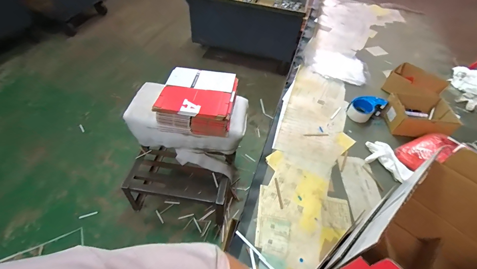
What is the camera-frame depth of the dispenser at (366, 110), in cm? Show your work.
Edge pixels: (347, 107), (384, 107)
True span across the view: about 14.7 cm
Span in pixels = 384 - 347 = 37 px
Focal length: about 240 px
Depth = focal length * true span / span in pixels = 240 * 14.7 / 37 = 95.4 cm
